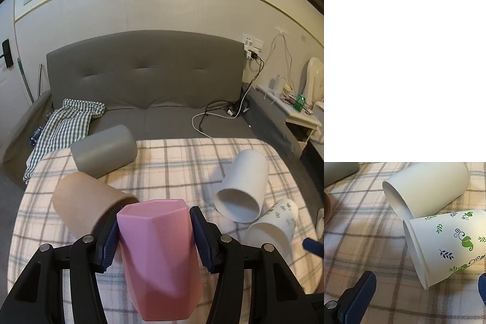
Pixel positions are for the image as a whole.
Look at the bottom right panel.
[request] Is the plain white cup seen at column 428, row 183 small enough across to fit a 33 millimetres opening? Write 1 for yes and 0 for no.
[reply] 0
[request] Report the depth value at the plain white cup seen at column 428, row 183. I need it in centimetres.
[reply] 16.7
